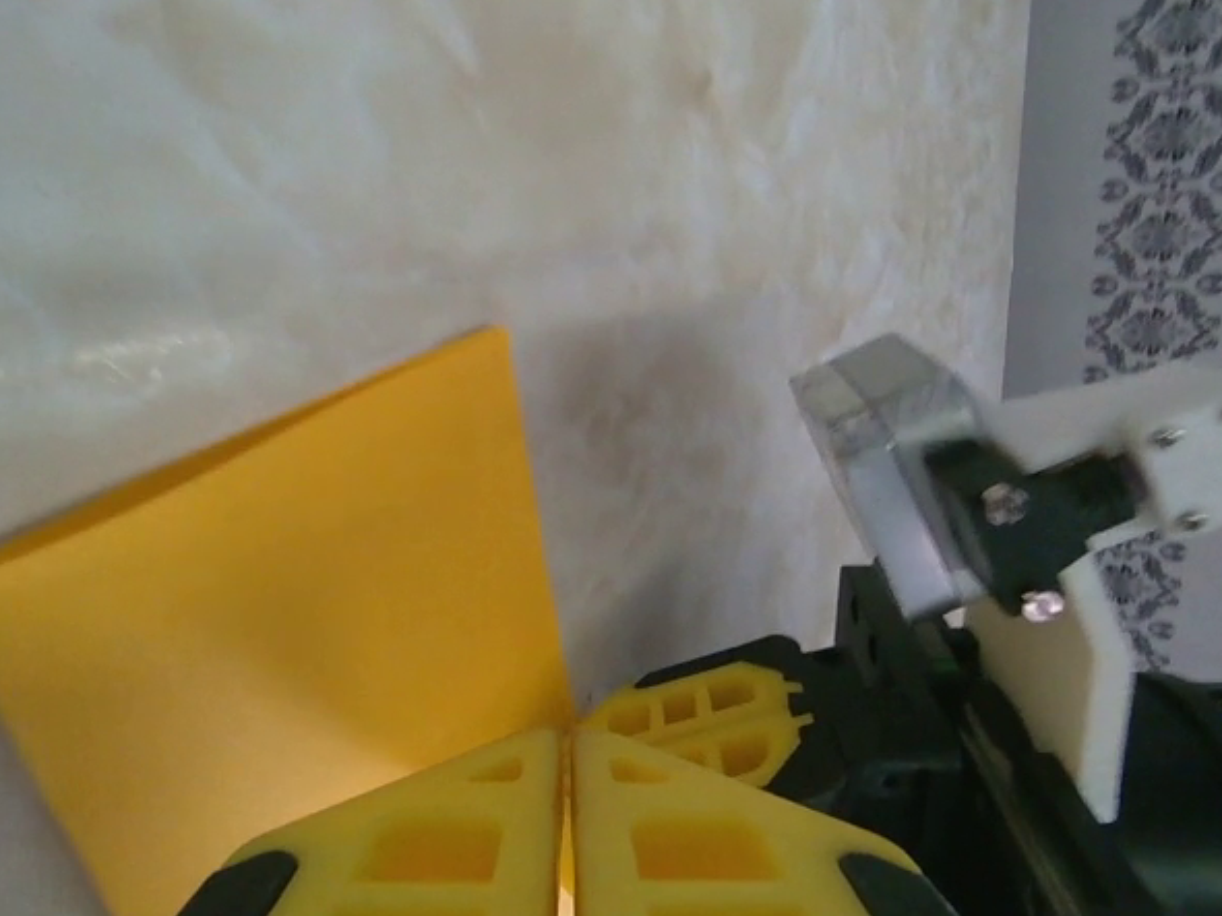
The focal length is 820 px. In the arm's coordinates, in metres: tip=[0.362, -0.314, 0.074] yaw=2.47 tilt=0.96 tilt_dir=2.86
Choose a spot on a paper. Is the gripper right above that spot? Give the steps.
Paper: pixel (267, 631)
Where the gripper would land: (279, 658)
Offset right in the image ≈ -0.002 m
Offset up in the image ≈ 0.005 m
Image right, in the arm's axes = (cos(yaw), sin(yaw)) = (cos(2.47), sin(2.47)) = (-0.783, 0.622)
Image up, in the arm's axes = (-sin(yaw), cos(yaw)) = (-0.622, -0.783)
Move = offset right × image right + offset up × image up = -0.002 × (-0.783, 0.622) + 0.005 × (-0.622, -0.783) = (-0.002, -0.005) m
Target = tip + move = (0.362, -0.314) + (-0.002, -0.005) = (0.360, -0.319) m
Length of the move = √((-0.002)² + (-0.005)²) = 0.005 m
Lined up (within 0.02 m)? 0.005 < 0.02, so yes
